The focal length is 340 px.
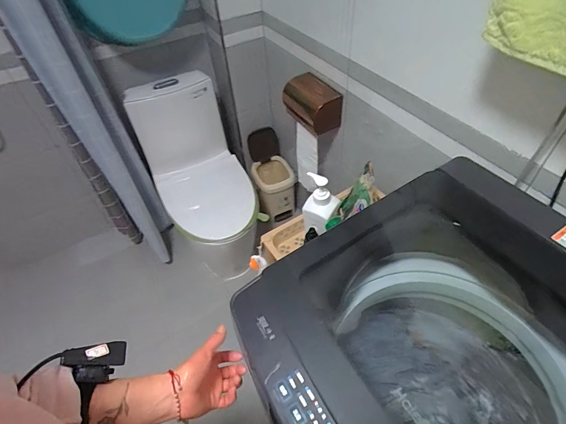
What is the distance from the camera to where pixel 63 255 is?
1.752 m

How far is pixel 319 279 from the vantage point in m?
0.579

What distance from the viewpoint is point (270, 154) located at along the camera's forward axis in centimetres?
176.1

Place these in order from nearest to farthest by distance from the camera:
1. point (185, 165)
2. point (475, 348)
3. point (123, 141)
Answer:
1. point (475, 348)
2. point (123, 141)
3. point (185, 165)

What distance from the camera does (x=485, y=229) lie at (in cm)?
57.6

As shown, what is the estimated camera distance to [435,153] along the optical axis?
1.096 meters

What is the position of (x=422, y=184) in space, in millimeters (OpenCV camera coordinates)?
(257, -50, 622)

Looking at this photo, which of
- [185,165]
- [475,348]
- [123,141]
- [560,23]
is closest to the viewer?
[560,23]

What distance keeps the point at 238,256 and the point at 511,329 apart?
116.0cm

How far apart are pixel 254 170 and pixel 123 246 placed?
0.807 m

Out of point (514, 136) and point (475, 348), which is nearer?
point (475, 348)

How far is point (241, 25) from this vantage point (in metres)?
1.346

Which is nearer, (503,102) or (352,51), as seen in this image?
(503,102)

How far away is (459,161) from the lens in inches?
26.62

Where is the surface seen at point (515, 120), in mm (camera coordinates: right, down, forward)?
(626, -247, 905)

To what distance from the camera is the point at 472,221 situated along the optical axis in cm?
58.4

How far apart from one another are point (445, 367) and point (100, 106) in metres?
1.379

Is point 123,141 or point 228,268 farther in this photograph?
point 228,268

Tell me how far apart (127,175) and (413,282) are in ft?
4.044

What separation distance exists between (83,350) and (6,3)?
1.095 meters

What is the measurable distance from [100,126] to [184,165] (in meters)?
0.416

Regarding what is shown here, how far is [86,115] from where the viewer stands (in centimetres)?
121.4

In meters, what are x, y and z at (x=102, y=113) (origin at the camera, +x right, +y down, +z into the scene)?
(-0.679, -0.371, 1.262)
